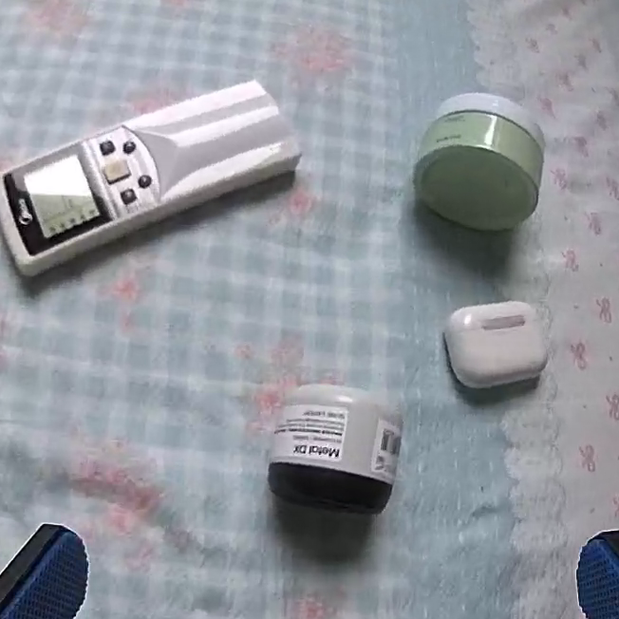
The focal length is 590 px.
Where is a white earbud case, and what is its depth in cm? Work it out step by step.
Location: (493, 345)
Opposite edges: (489, 304), (503, 385)
Span in the image = √((503 - 489)² + (385 - 304)²) = 82 px
Physical span ≈ 4.3 cm
Depth = focal length × physical span / span in the image = 590 × 4.3 / 82 = 30.9 cm
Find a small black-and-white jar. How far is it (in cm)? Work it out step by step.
Location: (331, 450)
Opposite edges: (272, 438), (399, 458)
Span in the image = √((399 - 272)² + (458 - 438)²) = 129 px
Physical span ≈ 5.3 cm
Depth = focal length × physical span / span in the image = 590 × 5.3 / 129 = 24.2 cm
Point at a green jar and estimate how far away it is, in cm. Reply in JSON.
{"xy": [478, 161], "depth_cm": 27.6}
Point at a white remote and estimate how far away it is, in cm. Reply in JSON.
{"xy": [143, 172], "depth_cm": 26.5}
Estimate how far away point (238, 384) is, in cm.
27.3
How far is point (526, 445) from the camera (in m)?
0.31
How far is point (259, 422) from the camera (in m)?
0.27
